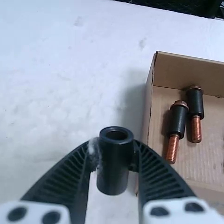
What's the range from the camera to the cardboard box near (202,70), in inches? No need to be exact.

Depth: 9 in.

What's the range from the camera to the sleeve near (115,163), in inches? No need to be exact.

Depth: 5 in.

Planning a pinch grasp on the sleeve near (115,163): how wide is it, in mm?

Something like 20 mm.

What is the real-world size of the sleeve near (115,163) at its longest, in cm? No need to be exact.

Estimated 4 cm.

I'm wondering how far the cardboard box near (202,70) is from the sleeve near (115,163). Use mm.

It comes to 172 mm.

